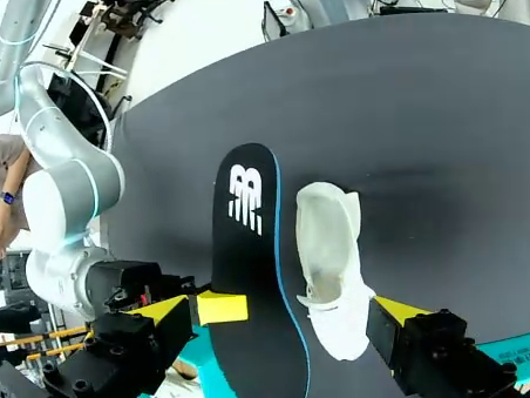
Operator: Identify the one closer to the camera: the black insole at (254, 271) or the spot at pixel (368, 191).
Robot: black insole at (254, 271)
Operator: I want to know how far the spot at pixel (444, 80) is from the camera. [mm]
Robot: 319
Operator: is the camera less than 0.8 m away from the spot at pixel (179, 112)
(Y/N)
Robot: Y
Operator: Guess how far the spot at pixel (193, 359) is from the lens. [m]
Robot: 0.365
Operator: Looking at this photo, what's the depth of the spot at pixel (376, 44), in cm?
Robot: 38.3
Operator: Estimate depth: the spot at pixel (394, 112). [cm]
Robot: 36.5
